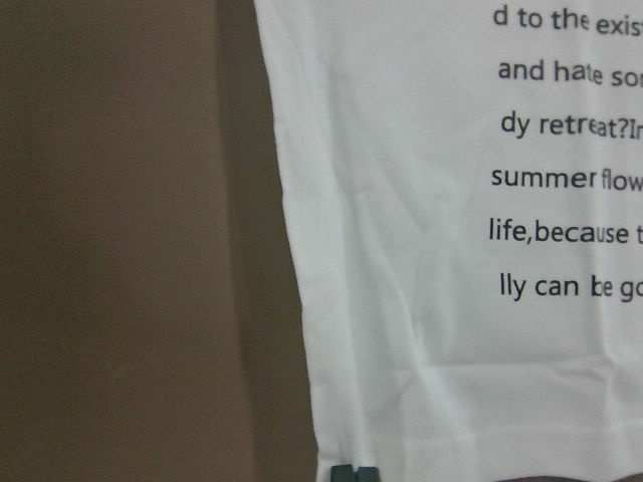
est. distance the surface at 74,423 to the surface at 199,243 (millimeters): 81
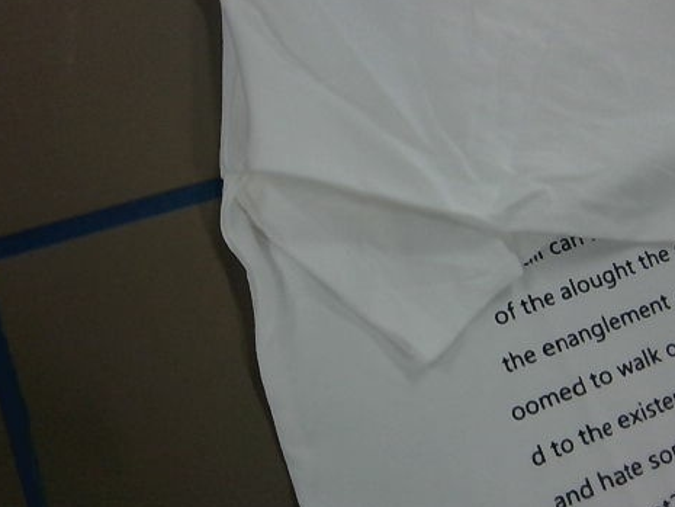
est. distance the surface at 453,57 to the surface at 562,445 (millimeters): 196
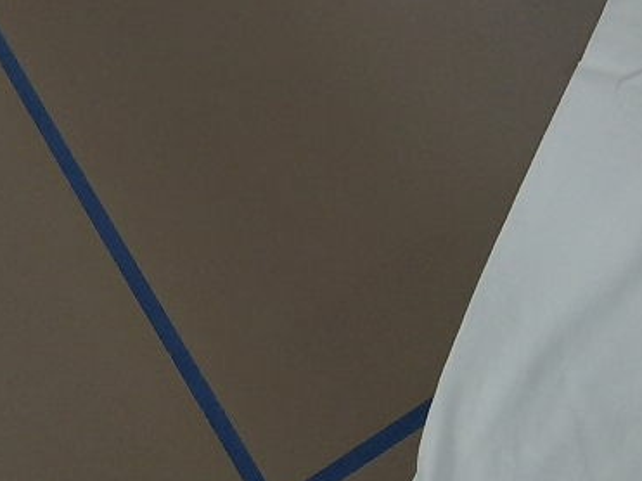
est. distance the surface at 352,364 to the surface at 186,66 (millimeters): 209
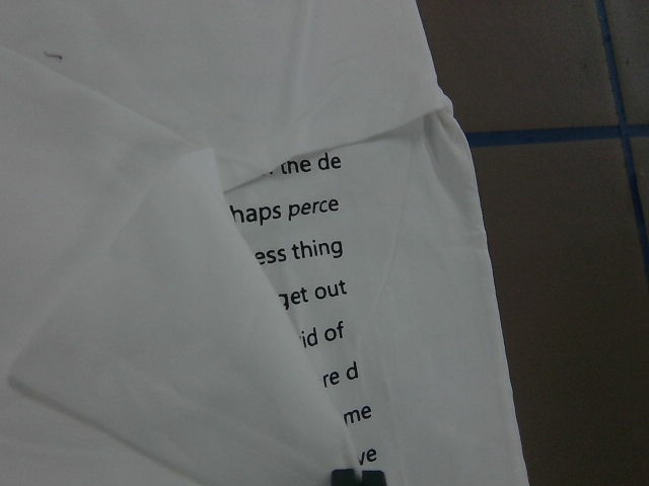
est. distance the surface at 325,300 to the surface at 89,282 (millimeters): 111
